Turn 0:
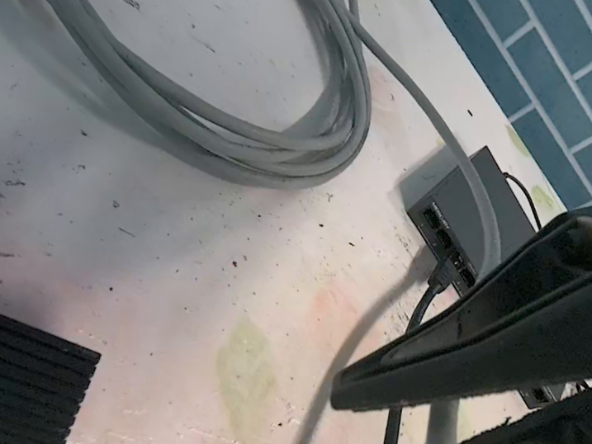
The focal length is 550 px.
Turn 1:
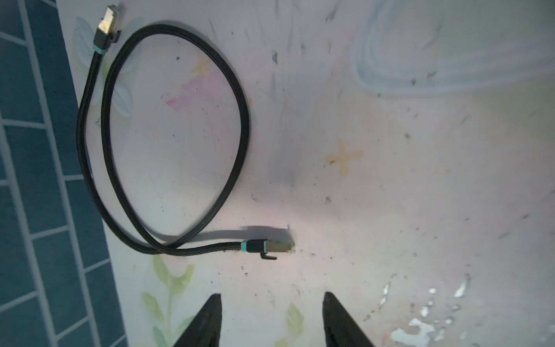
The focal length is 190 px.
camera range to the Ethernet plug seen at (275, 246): 0.16 m
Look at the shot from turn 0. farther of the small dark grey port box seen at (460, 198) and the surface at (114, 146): the small dark grey port box seen at (460, 198)
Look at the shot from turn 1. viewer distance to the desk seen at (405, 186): 0.13 m
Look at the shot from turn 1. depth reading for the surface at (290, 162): 0.15 m
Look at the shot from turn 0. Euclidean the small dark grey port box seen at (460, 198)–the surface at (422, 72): 0.13 m
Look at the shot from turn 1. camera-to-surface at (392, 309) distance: 0.14 m
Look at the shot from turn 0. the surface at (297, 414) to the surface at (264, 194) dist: 0.11 m
